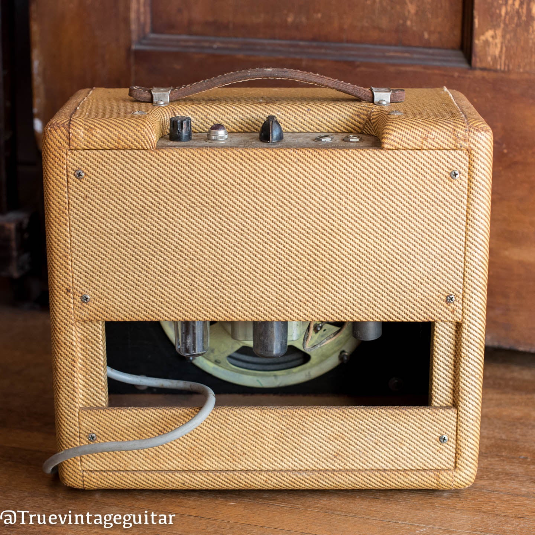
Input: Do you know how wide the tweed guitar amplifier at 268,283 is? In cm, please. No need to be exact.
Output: approximately 34 centimeters
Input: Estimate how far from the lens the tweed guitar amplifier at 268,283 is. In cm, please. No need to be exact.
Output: approximately 95 centimeters
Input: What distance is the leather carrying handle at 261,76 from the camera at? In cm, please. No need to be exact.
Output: approximately 98 centimeters
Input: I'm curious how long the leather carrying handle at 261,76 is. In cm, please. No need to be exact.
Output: approximately 22 centimeters
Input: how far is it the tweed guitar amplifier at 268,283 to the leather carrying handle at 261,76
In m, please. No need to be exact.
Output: approximately 0.17 meters
